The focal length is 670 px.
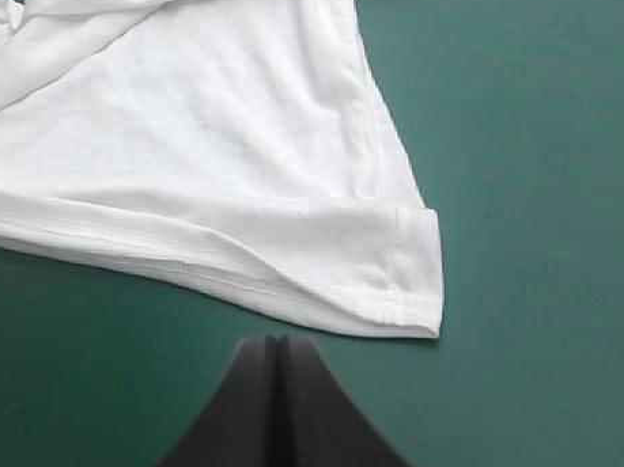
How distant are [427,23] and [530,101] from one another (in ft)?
0.27

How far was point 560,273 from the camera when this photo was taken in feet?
1.06

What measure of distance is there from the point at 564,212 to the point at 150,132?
0.754 feet

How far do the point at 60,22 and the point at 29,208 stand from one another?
0.15 m

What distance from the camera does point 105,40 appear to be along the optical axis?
432 millimetres

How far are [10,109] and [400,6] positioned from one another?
254mm

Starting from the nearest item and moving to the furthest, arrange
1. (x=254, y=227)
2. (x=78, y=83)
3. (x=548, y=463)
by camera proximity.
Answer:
(x=548, y=463) → (x=254, y=227) → (x=78, y=83)

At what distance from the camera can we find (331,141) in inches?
14.72

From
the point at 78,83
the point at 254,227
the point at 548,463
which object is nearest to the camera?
the point at 548,463

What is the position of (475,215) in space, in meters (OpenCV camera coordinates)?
(0.081, -0.009, 0.342)

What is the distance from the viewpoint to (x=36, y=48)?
1.387 ft

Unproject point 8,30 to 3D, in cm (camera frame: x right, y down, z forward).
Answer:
(-20.8, -14.0, 44.6)

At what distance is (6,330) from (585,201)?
297 mm

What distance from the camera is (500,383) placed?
0.990ft

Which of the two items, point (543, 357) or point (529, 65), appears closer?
point (543, 357)

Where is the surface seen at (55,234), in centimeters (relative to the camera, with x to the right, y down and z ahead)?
(-13.9, 0.0, 35.7)

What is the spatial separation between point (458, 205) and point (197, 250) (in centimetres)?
13.5

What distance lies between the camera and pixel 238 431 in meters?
0.09

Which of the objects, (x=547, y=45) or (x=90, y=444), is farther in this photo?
(x=547, y=45)

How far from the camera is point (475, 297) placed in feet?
1.05

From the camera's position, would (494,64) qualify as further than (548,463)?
Yes

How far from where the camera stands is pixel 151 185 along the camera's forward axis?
36.5 cm

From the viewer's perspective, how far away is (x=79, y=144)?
1.291 feet
